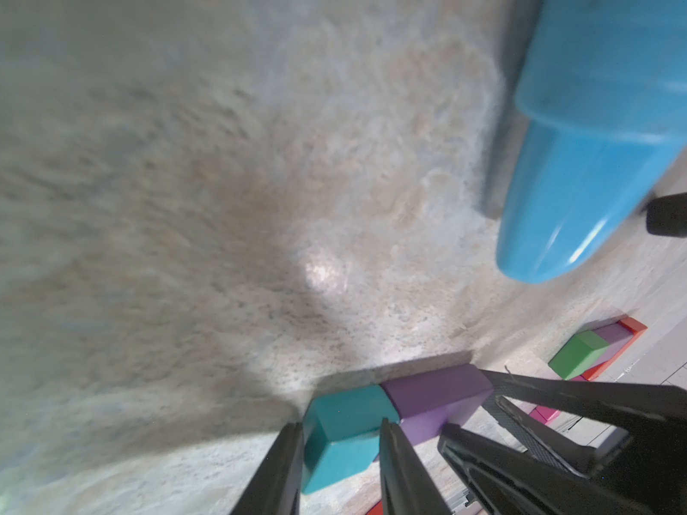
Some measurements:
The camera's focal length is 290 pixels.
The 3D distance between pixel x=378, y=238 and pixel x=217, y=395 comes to 5.4cm.
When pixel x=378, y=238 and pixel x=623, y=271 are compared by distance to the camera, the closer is pixel x=378, y=238.
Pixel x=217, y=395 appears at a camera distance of 7.1cm.
